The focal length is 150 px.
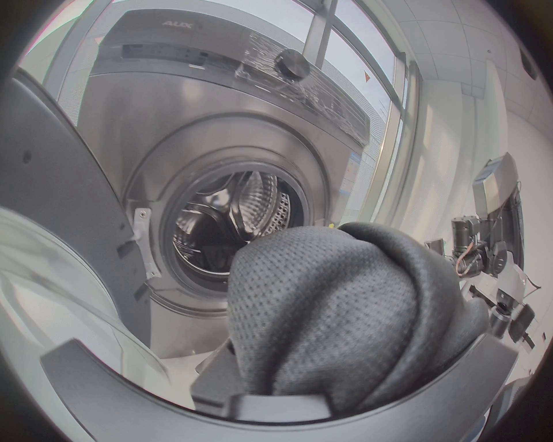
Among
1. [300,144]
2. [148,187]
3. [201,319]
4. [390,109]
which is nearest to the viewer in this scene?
[148,187]

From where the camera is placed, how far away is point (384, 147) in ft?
5.085

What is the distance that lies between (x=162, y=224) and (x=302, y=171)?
0.897 feet

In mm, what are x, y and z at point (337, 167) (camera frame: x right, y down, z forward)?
(148, -129, 334)

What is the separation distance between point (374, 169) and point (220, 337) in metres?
2.252

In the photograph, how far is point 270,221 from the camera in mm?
676

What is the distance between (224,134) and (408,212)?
2.585 m

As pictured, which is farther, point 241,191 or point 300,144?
point 241,191

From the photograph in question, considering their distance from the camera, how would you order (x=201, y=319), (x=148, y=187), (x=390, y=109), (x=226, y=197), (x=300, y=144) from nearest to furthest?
(x=148, y=187)
(x=300, y=144)
(x=201, y=319)
(x=226, y=197)
(x=390, y=109)

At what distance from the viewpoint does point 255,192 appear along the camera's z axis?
1.977 ft

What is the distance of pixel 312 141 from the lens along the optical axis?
26.8 cm

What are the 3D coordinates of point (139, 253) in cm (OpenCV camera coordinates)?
(-18.9, 4.5, 15.9)

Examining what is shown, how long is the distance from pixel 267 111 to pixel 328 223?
32.0cm

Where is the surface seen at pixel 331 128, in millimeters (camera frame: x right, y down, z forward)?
(118, -195, 274)

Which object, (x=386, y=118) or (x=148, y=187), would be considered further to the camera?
(x=386, y=118)

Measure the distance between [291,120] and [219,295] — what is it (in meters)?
0.394

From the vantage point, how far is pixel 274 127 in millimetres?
225

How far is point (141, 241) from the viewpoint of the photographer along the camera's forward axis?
0.184 meters

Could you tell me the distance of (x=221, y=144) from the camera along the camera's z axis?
19.9 centimetres

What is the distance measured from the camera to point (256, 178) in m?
0.585

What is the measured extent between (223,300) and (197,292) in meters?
0.072

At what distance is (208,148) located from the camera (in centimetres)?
19.2

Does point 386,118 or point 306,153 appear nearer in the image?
point 306,153
